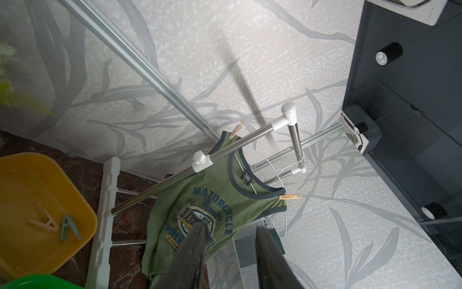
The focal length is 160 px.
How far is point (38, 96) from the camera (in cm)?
39.2
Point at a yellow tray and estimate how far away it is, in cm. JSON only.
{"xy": [48, 188], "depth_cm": 42.4}
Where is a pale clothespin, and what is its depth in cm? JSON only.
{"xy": [284, 197], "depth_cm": 56.8}
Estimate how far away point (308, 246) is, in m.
0.760
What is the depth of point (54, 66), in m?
0.355
